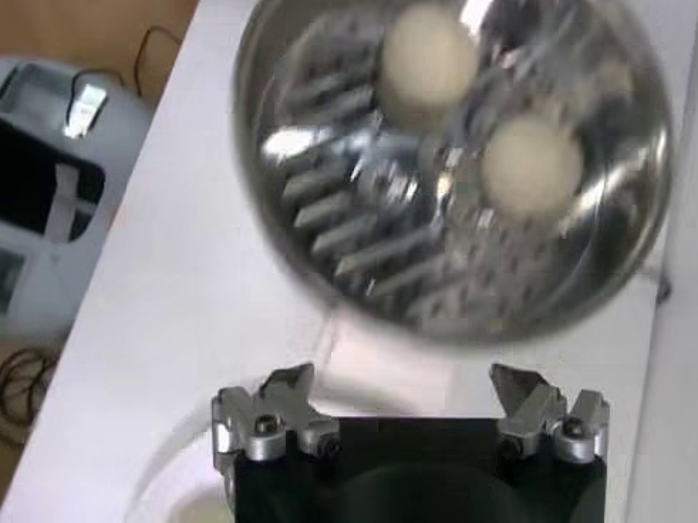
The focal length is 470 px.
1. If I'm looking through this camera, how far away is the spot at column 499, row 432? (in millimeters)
151
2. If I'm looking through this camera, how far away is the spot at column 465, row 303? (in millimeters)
352
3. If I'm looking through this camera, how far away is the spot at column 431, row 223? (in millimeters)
361
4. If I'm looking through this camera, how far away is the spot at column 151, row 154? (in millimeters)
499
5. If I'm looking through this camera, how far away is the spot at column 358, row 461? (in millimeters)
145
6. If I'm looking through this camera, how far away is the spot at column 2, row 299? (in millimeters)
946
